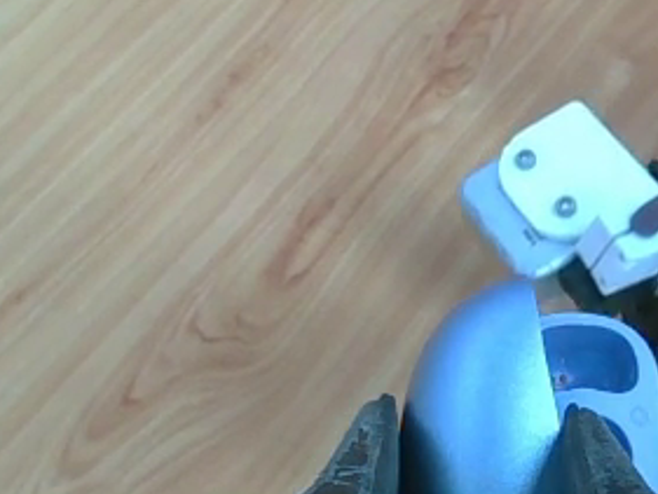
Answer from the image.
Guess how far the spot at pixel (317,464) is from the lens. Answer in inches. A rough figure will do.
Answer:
17
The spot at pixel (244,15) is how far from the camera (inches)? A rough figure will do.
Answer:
21
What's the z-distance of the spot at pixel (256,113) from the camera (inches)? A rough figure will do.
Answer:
20
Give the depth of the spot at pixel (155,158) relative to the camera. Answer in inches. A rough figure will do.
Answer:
19
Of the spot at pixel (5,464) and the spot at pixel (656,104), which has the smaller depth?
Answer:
spot at pixel (5,464)
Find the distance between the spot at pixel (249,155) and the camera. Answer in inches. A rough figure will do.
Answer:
19
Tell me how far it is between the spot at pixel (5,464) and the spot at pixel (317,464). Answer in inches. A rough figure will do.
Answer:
5
